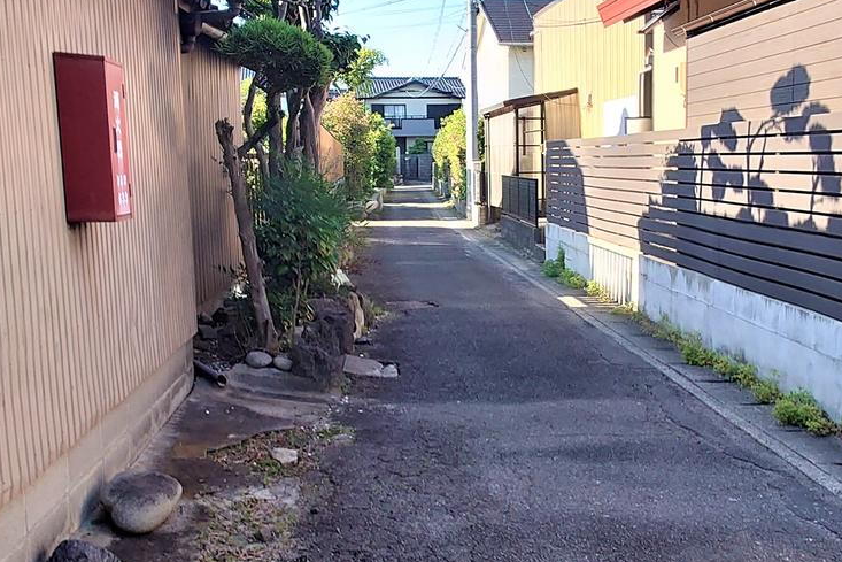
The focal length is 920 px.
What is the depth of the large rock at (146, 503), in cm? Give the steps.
Opposite edges: (99, 500), (181, 500)
Physical size ~ 35.5 cm
Size in the image = 181 - 99 = 82 px
Distance = focal length * physical size / size in the image = 920 * 35.5 / 82 = 398.3 cm
